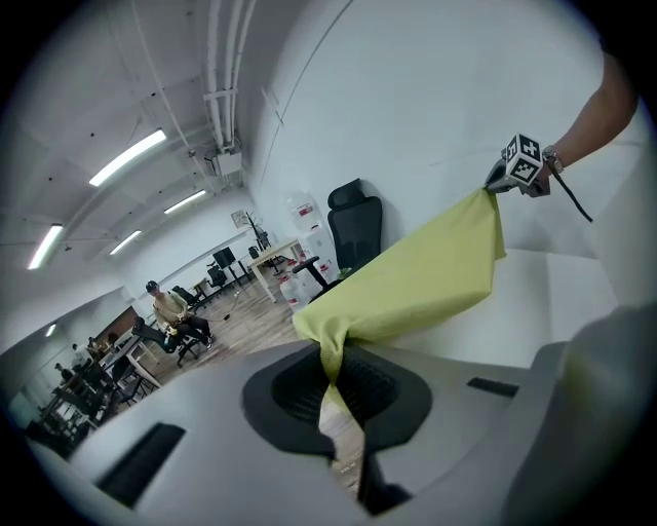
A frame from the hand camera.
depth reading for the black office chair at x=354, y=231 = 1.1 m
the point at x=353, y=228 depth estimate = 1.1 m
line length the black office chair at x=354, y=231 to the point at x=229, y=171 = 3.7 m
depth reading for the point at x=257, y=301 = 2.8 m
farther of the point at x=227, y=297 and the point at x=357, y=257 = the point at x=227, y=297
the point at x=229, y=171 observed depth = 3.0 m
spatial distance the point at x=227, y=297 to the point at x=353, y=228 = 4.3 m
